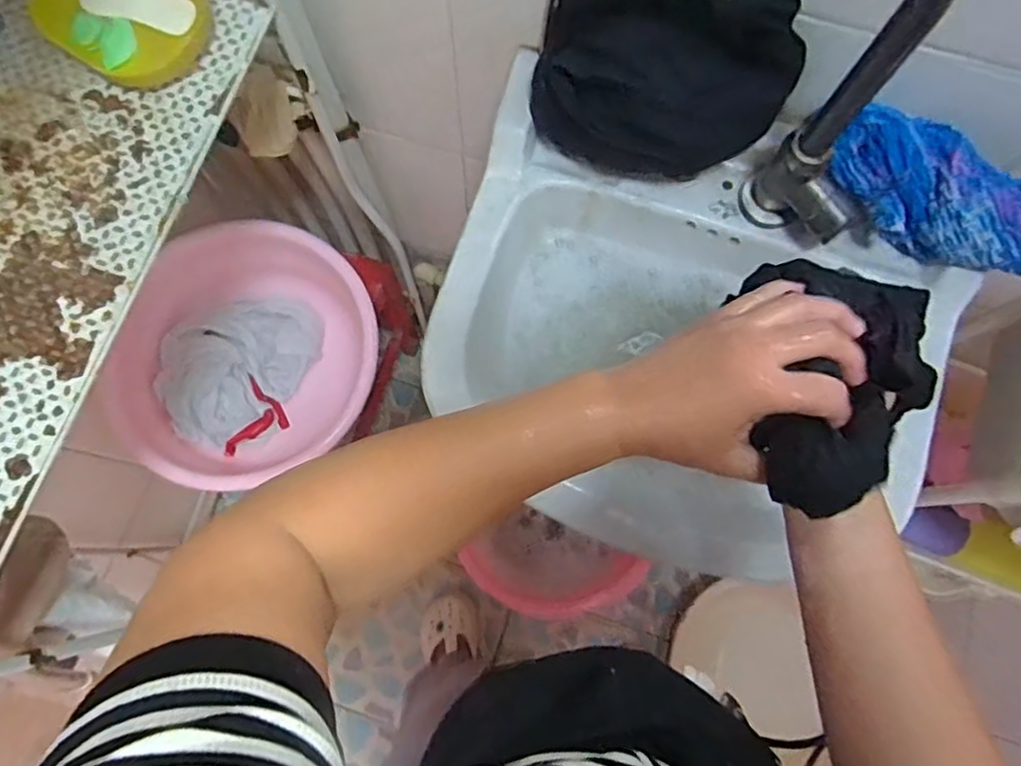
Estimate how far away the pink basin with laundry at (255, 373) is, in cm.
93.9
